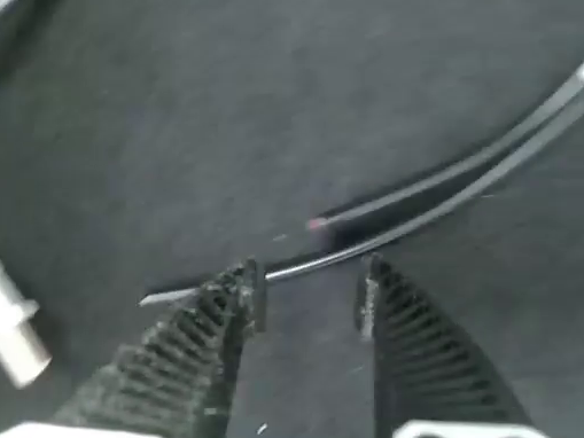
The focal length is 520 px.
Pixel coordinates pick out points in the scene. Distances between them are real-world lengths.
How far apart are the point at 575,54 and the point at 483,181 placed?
37mm

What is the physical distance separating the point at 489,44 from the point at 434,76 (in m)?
0.015

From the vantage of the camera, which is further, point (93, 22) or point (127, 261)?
point (127, 261)

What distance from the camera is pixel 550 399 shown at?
16.0cm

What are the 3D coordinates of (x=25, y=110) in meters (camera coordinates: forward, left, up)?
(0.137, 0.069, 0.028)

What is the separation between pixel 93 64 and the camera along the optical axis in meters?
0.131

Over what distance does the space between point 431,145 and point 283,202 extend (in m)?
0.042

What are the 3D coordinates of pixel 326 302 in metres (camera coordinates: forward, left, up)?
(0.152, -0.010, -0.024)

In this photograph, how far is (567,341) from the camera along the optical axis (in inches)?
5.99

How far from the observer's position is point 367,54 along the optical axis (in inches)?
4.99

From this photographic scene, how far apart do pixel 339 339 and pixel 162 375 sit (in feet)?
0.241

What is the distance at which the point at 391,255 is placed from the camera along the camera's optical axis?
145 mm

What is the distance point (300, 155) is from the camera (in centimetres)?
13.7

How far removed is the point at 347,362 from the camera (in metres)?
0.159

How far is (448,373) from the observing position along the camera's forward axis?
0.302 feet

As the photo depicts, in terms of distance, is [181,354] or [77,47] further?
[77,47]
